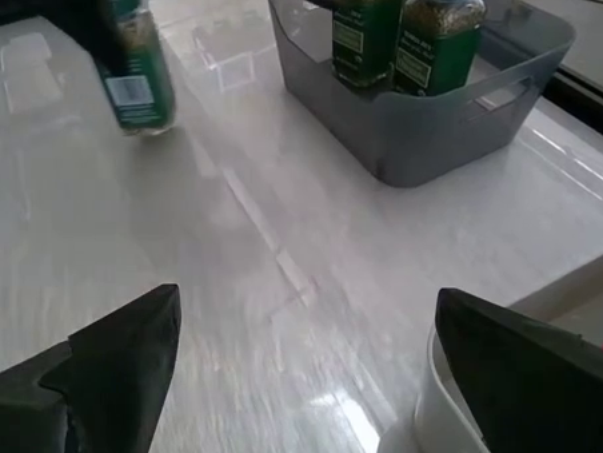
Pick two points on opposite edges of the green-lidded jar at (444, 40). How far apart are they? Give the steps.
Physical size ≈ 5.3 cm
Endpoints: (400, 33), (476, 45)
Size in pixels = sqrt((476 - 400)^2 + (45 - 33)^2) = 77 px
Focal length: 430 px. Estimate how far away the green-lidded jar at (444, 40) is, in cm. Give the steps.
Depth = focal length * physical size / size in pixels = 430 * 5.3 / 77 = 29.6 cm
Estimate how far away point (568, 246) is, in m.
0.267
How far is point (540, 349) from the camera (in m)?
0.071
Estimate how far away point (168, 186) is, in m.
0.330
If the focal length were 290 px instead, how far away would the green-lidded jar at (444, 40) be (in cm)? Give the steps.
Depth = focal length * physical size / size in pixels = 290 * 5.3 / 77 = 20.0 cm
